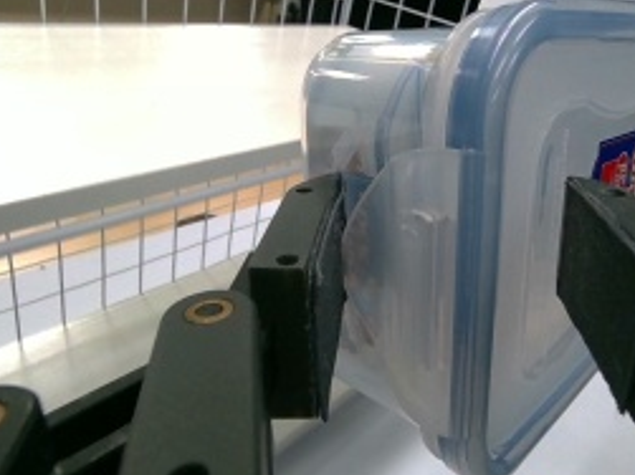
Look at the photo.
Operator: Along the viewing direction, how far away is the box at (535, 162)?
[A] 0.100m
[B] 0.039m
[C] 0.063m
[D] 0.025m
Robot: [A] 0.100m
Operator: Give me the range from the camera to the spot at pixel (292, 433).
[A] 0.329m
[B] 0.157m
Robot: [A] 0.329m
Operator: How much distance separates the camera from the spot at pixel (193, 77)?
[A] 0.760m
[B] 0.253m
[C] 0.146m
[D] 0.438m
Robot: [B] 0.253m
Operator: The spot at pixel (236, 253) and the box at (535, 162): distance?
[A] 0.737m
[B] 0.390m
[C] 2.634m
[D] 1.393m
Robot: [B] 0.390m
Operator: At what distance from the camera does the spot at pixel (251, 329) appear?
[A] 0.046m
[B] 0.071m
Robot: [B] 0.071m
